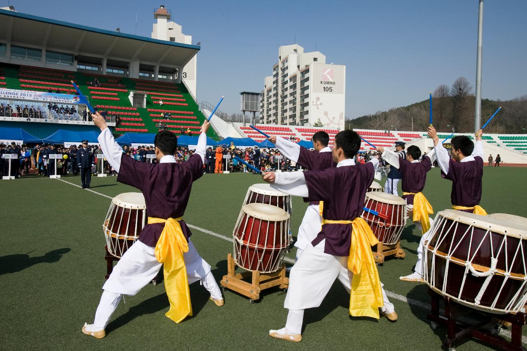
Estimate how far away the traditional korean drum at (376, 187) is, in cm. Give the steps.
Opposite edges: (367, 190), (383, 190)
Physical size ~ 28.2 cm
Size in the image = 383 - 367 = 16 px
Focal length ~ 370 px
Depth = focal length * physical size / size in the image = 370 * 28.2 / 16 = 652.1 cm
